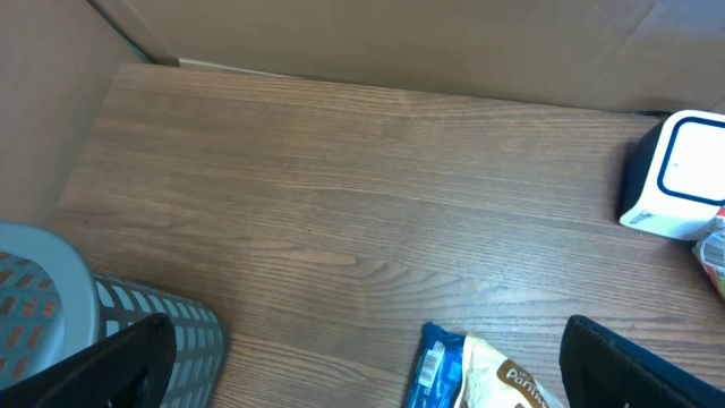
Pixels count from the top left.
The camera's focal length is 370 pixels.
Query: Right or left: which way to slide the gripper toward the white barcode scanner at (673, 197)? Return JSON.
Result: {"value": "right"}
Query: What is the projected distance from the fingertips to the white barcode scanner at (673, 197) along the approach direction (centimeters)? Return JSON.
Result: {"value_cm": 28.3}
